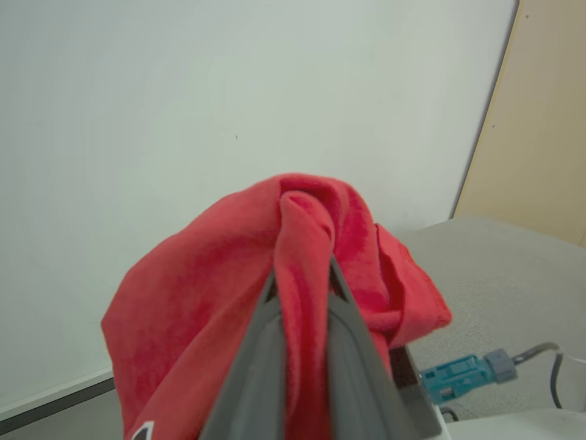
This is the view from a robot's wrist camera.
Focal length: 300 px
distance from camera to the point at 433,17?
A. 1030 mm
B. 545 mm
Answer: A.
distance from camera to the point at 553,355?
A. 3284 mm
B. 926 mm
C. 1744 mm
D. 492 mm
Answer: D.
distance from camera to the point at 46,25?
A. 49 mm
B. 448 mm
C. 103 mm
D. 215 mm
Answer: B.
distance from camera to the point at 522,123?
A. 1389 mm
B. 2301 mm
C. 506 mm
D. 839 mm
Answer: A.
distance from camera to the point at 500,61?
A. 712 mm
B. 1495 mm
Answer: B.
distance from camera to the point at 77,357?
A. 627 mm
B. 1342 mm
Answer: A.
